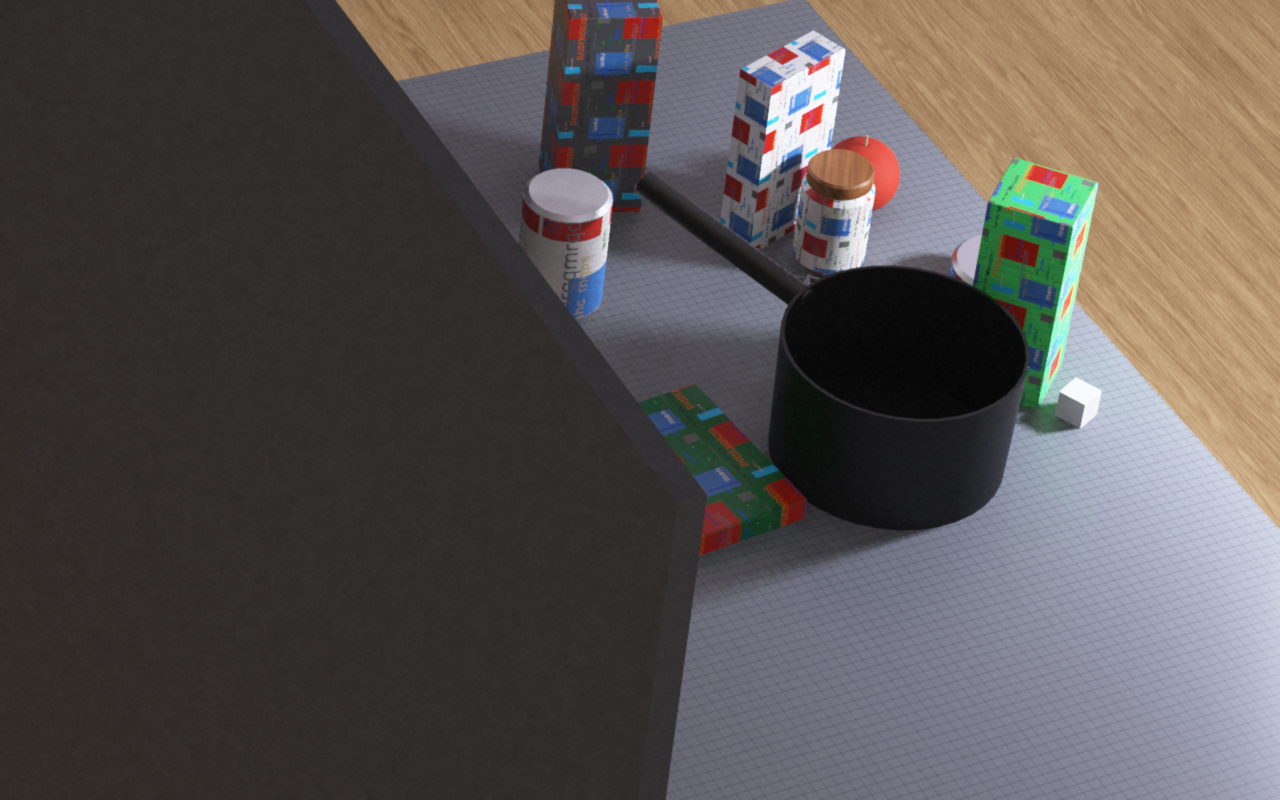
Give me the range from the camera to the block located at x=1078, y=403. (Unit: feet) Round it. About 11 feet
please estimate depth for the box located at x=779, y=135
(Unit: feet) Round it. About 12 feet
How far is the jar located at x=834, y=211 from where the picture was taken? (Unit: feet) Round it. About 12 feet
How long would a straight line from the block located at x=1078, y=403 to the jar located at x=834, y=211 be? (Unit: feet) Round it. About 1 foot
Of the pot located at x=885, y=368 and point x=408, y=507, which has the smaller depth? Point x=408, y=507
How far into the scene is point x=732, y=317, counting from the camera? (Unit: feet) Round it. About 11 feet
